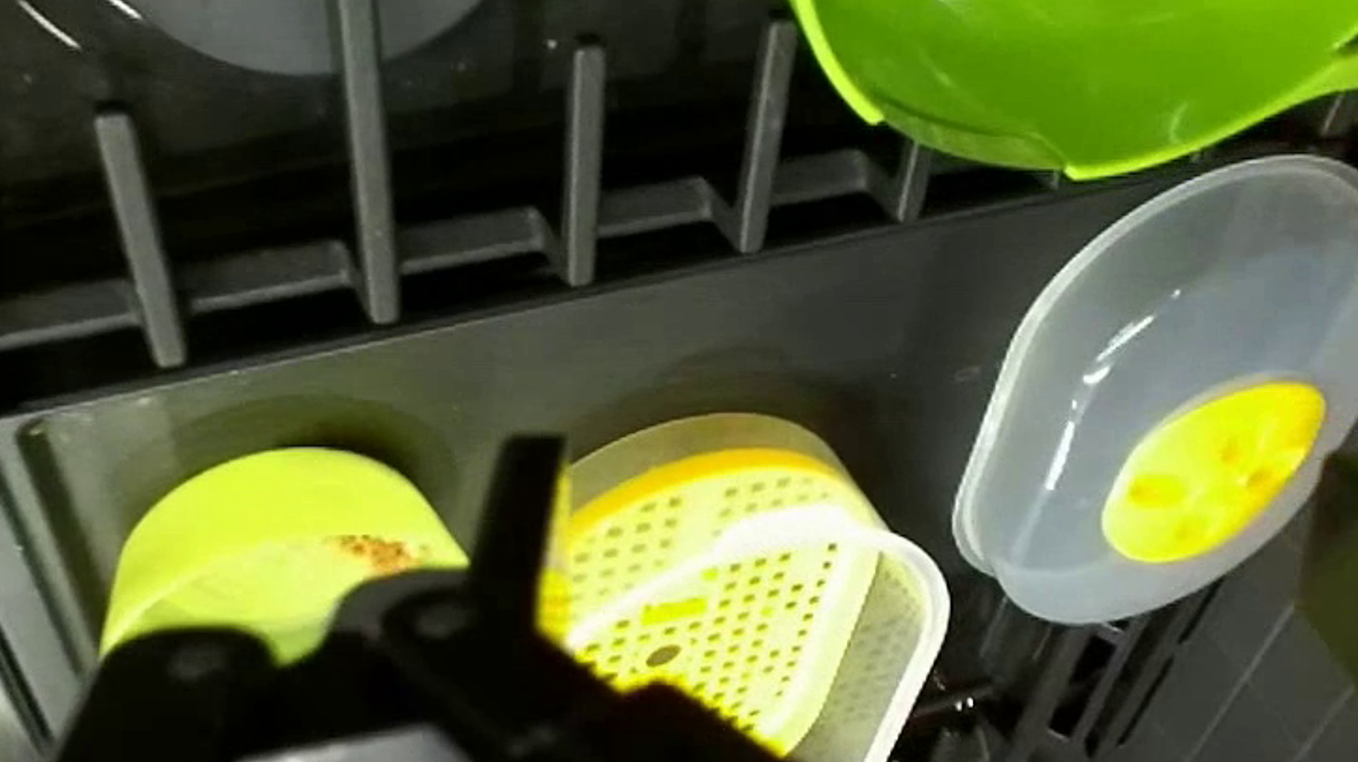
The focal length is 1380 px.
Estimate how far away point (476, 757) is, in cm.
10.1
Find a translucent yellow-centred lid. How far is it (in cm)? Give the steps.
Pixel: (1214, 460)
Edges: (1107, 537), (1323, 400)
Size in the image = sqrt((1323 - 1107)^2 + (537 - 400)^2) = 256 px
Real size ≈ 10.0 cm
Depth = focal length * real size / size in the image = 1380 * 10.0 / 256 = 53.9 cm
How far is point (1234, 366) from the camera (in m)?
0.52
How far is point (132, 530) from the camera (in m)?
0.44
